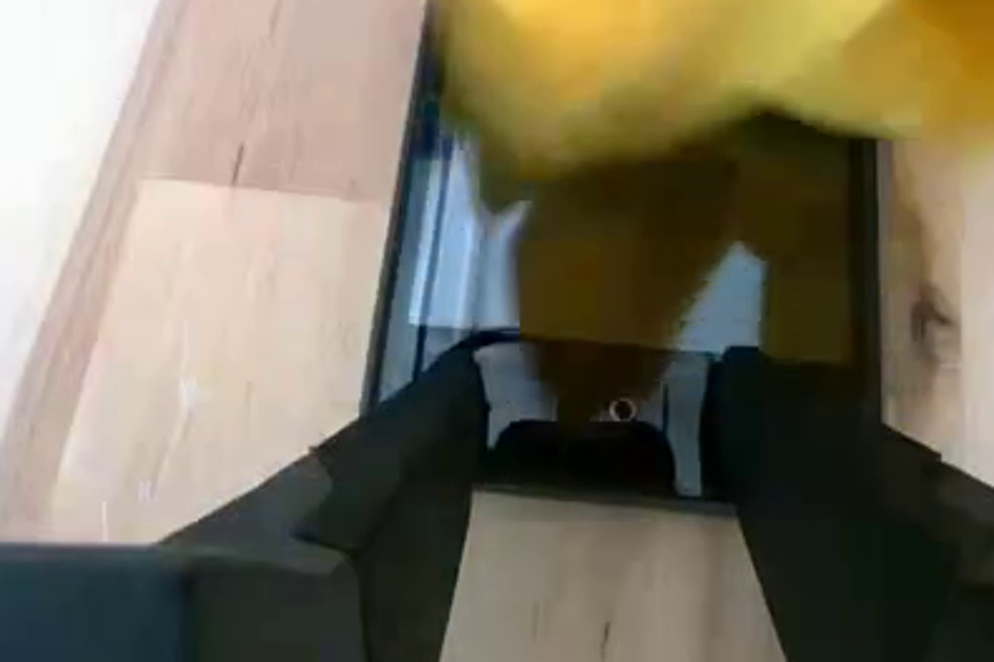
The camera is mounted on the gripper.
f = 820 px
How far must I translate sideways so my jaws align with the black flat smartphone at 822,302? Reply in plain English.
Measured sideways from the fingers, the position of the black flat smartphone at 822,302 is 3.5 centimeters to the right.
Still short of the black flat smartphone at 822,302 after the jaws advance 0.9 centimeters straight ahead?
yes
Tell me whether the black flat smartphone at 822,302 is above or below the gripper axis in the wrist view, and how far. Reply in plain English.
In the gripper frame, the vertical correction needed to align with the black flat smartphone at 822,302 is 0.7 centimeters up.
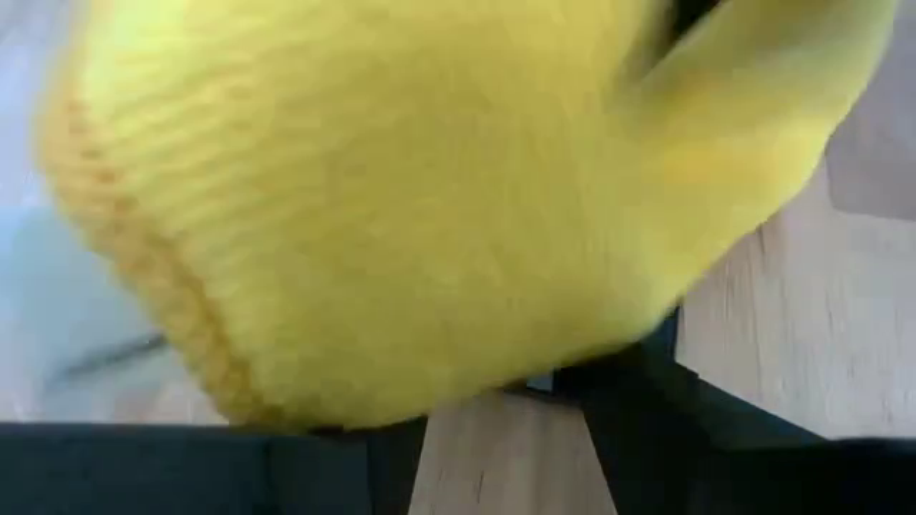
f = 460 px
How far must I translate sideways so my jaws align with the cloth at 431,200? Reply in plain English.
Measured sideways from the fingers, the position of the cloth at 431,200 is 1.4 centimeters to the left.
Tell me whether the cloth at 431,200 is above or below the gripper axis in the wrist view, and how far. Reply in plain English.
In the gripper frame, the vertical correction needed to align with the cloth at 431,200 is 4.1 centimeters up.
